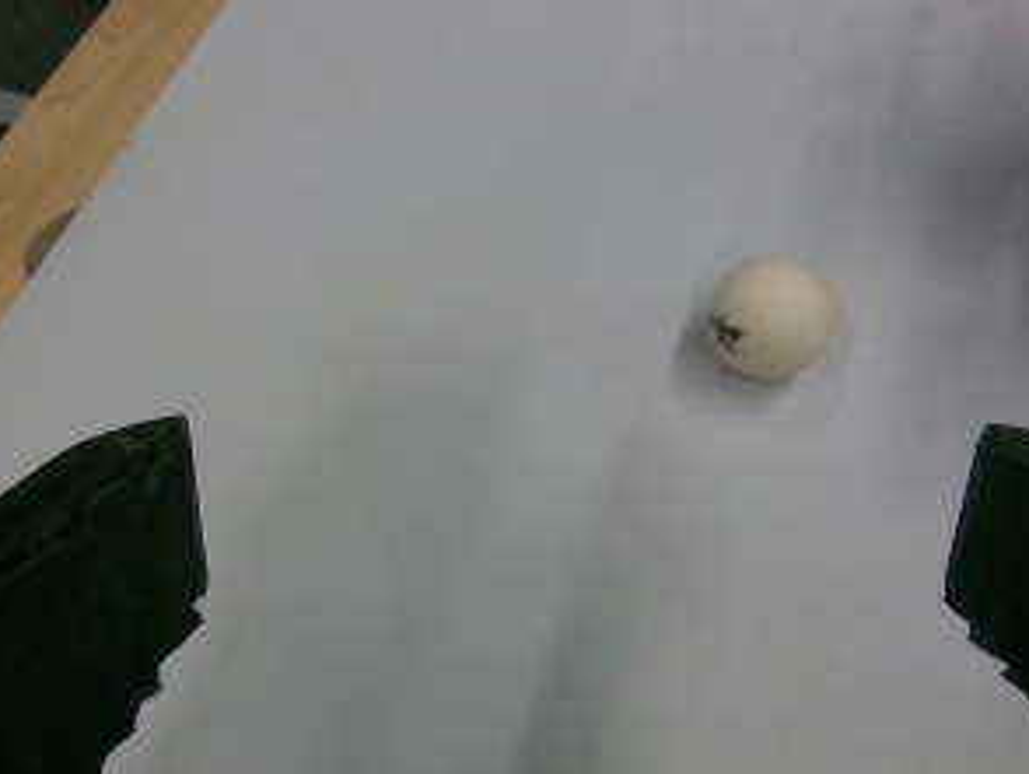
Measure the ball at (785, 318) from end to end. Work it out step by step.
Physical size ≈ 3.9 cm
Edges: (708, 318), (834, 318)
Size in the image = 834 - 708 = 126 px
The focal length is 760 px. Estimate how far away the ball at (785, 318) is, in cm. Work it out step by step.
Depth = focal length * physical size / size in the image = 760 * 3.9 / 126 = 23.5 cm
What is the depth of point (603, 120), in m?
0.327
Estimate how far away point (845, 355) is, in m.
0.264
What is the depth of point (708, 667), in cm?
22.5
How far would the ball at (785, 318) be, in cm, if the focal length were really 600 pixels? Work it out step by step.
Depth = focal length * physical size / size in the image = 600 * 3.9 / 126 = 18.6 cm
